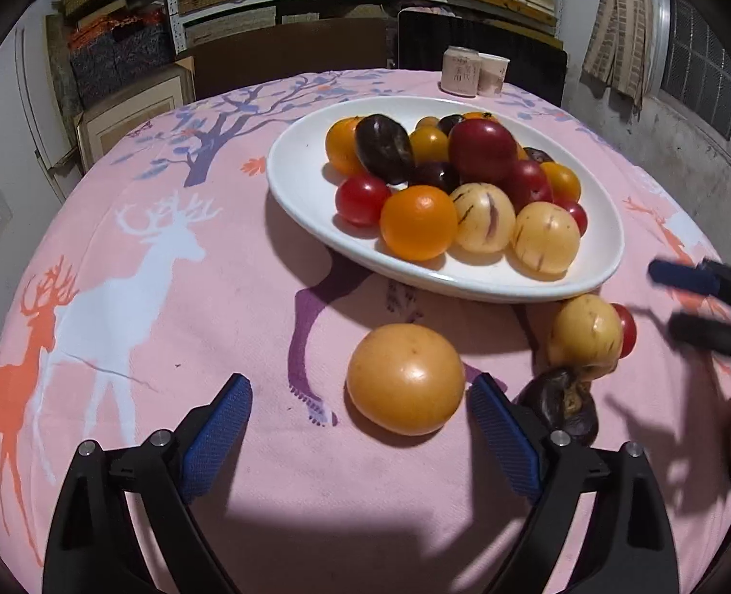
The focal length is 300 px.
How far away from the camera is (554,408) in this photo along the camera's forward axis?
0.09m

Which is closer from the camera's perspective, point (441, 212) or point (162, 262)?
point (441, 212)

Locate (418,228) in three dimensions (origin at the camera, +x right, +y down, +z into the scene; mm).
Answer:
(23, -30, 126)

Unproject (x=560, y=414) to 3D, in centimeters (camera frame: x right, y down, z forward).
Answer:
(7.4, 4.4, 8.7)

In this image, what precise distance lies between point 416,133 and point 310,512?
22.0cm

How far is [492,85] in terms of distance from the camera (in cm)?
39.9

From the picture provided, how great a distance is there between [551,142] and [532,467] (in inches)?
11.03

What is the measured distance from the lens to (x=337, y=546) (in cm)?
7.8

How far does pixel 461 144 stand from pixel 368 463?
0.514 ft

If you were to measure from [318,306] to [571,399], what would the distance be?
4.77 inches

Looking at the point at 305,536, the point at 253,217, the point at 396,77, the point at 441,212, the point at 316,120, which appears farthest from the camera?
the point at 396,77

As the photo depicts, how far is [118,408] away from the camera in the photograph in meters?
0.10

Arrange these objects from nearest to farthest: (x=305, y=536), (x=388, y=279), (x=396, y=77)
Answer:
(x=305, y=536)
(x=388, y=279)
(x=396, y=77)

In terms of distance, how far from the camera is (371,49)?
3.083ft

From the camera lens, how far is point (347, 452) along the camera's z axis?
101mm

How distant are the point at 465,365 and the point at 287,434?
0.08 meters

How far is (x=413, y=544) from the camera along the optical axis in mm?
79

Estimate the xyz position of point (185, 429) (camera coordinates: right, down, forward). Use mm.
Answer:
(-55, 41, 72)

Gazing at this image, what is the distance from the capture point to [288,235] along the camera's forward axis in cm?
17.0

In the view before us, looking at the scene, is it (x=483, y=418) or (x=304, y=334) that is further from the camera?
(x=304, y=334)

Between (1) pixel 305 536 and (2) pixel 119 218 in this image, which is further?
(2) pixel 119 218

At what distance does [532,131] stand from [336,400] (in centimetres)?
29.3

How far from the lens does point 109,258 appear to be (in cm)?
15.5
